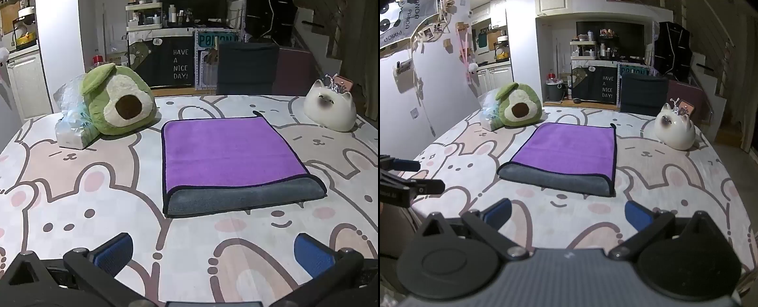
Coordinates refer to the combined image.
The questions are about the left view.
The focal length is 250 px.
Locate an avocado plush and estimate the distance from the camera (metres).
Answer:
(119,101), 0.576 metres

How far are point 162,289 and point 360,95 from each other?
10.993 ft

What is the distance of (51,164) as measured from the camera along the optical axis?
1.706ft

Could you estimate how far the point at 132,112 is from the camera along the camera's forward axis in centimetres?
59.3

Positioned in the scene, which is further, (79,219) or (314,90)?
(314,90)

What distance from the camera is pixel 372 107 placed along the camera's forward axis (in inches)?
96.32

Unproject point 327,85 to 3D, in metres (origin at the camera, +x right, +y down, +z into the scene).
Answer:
(0.411, -0.216, 0.641)

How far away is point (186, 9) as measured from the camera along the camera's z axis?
2.01 meters

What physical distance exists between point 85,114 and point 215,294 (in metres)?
0.49

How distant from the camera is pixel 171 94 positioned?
2280 millimetres

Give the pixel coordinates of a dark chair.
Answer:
[247, 68]

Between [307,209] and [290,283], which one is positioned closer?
[290,283]

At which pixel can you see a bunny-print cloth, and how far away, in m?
(89, 201), 0.418 m

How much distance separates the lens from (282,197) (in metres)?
0.40

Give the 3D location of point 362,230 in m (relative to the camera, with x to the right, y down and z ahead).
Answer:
(0.301, 0.129, 0.333)

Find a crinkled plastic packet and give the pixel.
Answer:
(72,128)

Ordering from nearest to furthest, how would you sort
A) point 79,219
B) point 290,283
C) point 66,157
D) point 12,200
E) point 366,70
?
point 290,283 < point 79,219 < point 12,200 < point 66,157 < point 366,70

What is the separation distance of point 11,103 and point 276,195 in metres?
1.31

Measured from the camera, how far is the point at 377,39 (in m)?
2.11

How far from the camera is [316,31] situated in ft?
6.53

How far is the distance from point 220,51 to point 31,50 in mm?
1825

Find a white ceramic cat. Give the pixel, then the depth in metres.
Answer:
[331,109], 0.611 metres
